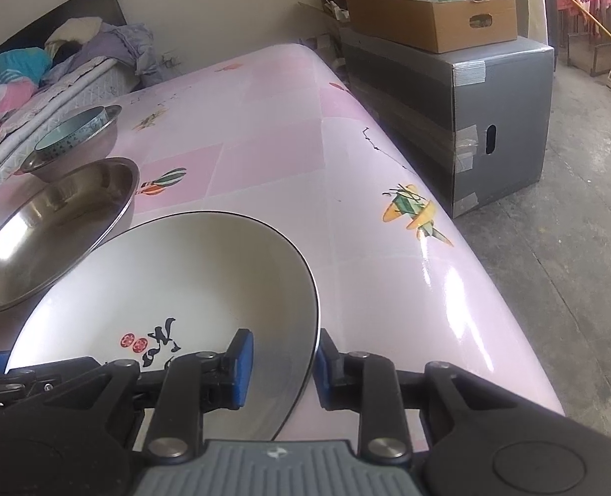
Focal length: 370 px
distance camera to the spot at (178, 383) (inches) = 3.0
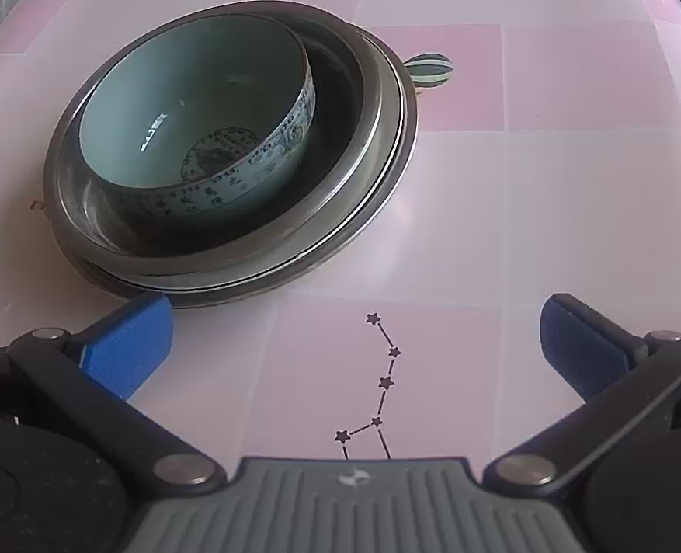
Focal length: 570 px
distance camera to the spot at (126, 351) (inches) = 4.3
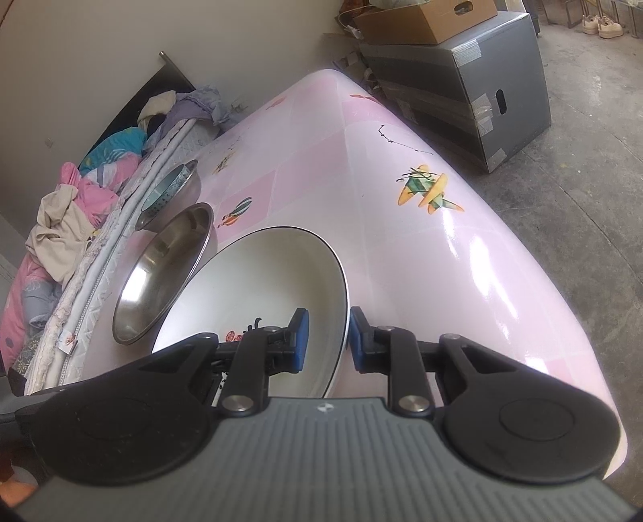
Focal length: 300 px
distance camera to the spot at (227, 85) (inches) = 70.3
